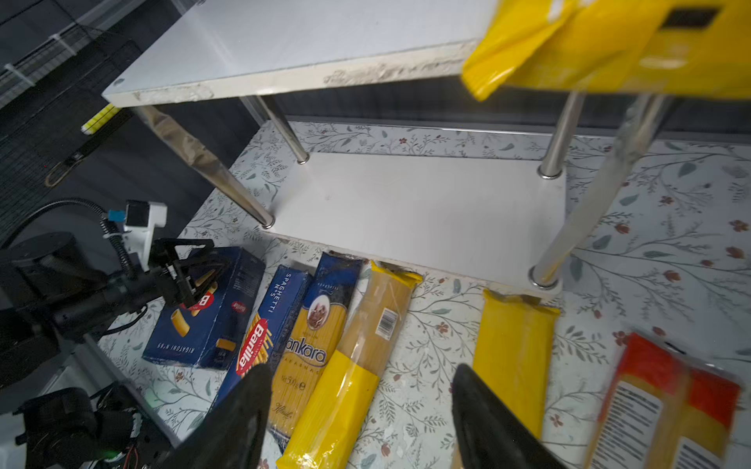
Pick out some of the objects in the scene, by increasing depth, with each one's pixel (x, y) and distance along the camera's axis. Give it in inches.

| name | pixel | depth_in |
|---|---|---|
| yellow pasta package | [643, 401] | 10.6 |
| yellow pasta package | [512, 355] | 12.7 |
| yellow pasta package | [325, 436] | 13.2 |
| white shelf rack | [502, 222] | 14.6 |
| yellow pasta package | [317, 330] | 16.6 |
| dark blue pasta box | [265, 341] | 16.8 |
| dark blue pasta box | [209, 333] | 16.8 |

